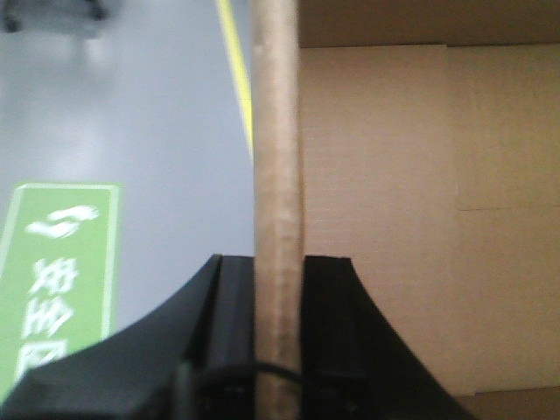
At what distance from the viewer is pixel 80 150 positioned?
3.671ft

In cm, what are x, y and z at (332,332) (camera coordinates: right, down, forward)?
(1.2, 2.8, 8.5)

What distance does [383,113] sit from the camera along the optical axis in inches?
12.93

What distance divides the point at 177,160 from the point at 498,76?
91.9cm

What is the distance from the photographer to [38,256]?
1088 mm

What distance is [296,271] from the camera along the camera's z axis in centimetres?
9.6

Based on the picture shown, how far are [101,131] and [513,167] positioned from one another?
1042mm

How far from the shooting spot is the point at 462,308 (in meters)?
0.32

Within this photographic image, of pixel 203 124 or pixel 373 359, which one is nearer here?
pixel 373 359

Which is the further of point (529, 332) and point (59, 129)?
point (59, 129)

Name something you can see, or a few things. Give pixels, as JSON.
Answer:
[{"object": "thin black cable", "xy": [276, 369]}]

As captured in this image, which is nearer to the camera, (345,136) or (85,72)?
(345,136)

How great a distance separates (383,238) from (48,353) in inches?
37.75

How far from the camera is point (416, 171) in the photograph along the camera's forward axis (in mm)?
323

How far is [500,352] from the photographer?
0.31 meters

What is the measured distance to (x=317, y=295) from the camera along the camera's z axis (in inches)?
3.93

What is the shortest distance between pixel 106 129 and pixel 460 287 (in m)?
1.04

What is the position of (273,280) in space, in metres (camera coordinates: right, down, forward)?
(0.001, 0.020, 0.095)
